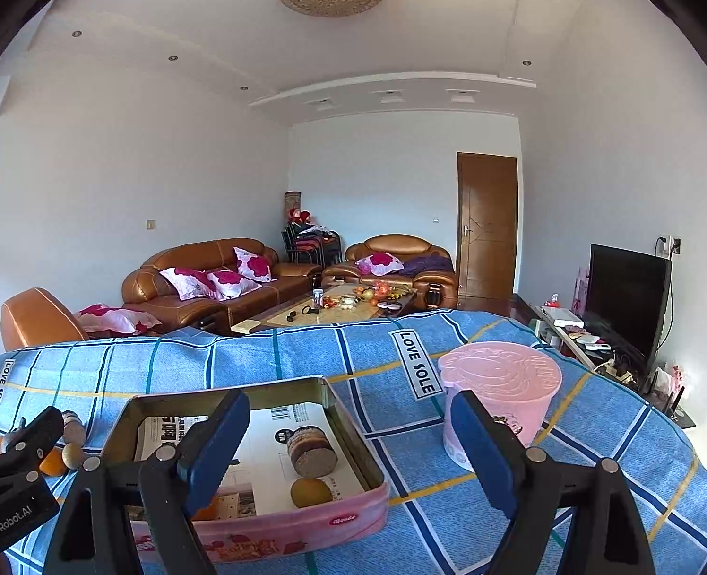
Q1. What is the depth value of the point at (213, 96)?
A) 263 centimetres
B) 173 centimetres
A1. A

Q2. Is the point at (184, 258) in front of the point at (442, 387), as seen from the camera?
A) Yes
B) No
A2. B

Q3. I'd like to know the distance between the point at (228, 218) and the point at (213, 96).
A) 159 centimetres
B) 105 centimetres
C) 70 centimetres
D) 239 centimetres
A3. A

